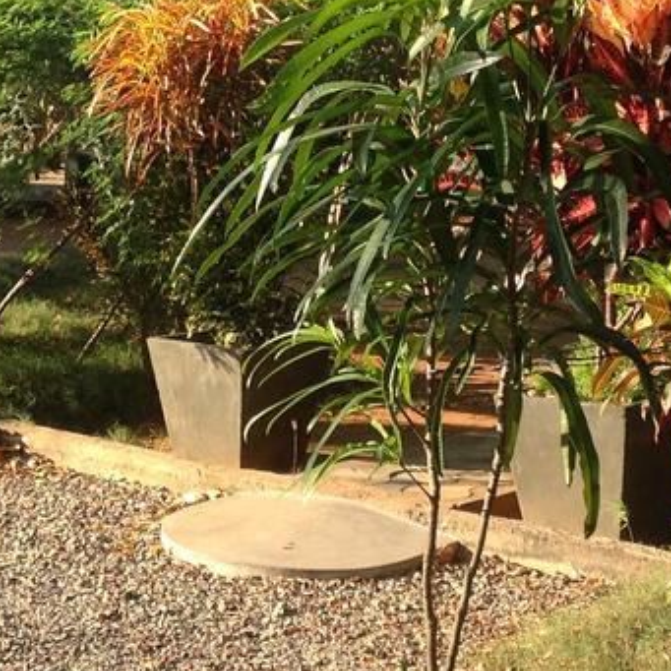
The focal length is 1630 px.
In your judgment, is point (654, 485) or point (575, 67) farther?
point (654, 485)

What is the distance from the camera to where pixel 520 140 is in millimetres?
2858

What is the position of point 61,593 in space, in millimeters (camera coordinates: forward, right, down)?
(5737, -953, 896)

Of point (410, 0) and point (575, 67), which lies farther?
point (575, 67)

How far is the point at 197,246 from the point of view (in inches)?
290

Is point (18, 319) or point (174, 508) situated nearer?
point (174, 508)

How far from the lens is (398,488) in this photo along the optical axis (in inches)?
272

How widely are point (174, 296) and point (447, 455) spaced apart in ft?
4.97

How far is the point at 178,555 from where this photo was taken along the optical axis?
240 inches

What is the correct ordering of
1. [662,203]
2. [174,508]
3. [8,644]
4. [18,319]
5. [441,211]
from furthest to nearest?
[18,319] → [174,508] → [8,644] → [662,203] → [441,211]

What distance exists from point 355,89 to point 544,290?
680 millimetres

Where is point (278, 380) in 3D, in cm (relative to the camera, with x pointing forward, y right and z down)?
(731, -26, 20)

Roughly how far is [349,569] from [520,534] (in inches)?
25.7

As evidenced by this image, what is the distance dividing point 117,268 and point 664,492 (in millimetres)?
3076

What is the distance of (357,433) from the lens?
8398 millimetres

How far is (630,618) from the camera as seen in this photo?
4.60m

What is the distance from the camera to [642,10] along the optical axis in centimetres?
447

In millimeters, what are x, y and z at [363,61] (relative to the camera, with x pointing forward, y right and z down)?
(6667, 114, -1129)

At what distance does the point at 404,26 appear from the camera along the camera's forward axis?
295 centimetres

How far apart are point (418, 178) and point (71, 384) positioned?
5911mm

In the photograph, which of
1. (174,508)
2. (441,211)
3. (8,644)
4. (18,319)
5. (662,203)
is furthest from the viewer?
(18,319)

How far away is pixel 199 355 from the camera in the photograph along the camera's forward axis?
7345 mm

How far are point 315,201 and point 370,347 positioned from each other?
0.54m
